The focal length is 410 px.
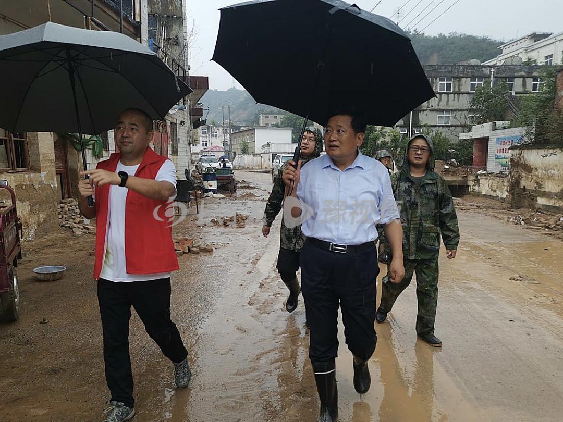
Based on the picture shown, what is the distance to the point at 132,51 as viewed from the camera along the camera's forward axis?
2181 mm

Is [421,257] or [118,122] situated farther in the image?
[421,257]

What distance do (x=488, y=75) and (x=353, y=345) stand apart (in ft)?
144

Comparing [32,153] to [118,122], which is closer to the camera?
[118,122]

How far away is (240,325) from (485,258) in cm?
513

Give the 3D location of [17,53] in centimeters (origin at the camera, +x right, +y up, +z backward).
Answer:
(-158, 94, -243)

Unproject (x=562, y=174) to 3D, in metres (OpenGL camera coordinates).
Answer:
(8.21, 1.07, -12.04)

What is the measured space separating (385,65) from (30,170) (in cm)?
795

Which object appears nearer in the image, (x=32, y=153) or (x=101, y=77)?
(x=101, y=77)

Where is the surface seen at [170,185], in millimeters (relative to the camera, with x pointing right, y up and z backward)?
(-671, 156, -2479)

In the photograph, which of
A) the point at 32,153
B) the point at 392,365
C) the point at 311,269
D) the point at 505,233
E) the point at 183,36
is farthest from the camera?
the point at 183,36

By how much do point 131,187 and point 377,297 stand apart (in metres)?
3.79

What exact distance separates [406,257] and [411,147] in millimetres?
1026

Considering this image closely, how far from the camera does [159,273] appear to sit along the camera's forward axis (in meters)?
2.50

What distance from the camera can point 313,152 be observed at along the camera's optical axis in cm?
389

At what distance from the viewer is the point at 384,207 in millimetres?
2557

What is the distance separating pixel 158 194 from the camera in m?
2.39

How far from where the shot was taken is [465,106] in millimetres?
39315

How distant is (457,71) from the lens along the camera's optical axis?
3925 centimetres

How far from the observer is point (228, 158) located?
171 feet

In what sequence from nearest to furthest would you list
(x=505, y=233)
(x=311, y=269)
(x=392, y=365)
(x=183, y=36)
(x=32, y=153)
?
1. (x=311, y=269)
2. (x=392, y=365)
3. (x=32, y=153)
4. (x=505, y=233)
5. (x=183, y=36)

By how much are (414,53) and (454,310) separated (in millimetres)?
3392

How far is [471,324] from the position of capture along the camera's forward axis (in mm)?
4303
